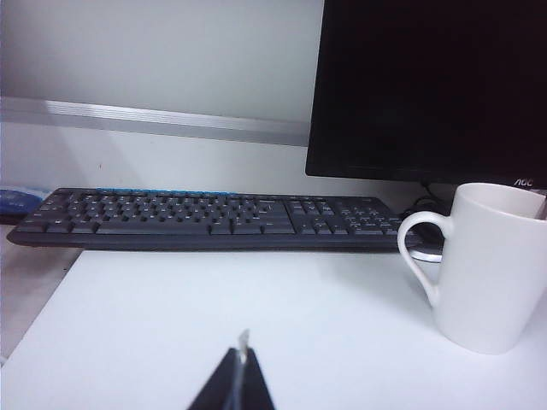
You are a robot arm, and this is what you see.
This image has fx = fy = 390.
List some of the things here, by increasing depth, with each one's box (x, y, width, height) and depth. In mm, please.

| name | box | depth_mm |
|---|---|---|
| white mug | [397, 184, 150, 170] | 288 |
| black keyboard | [8, 188, 393, 63] | 409 |
| black computer monitor | [306, 0, 241, 189] | 424 |
| computer mouse | [402, 201, 48, 61] | 479 |
| computer mouse | [0, 187, 45, 38] | 530 |

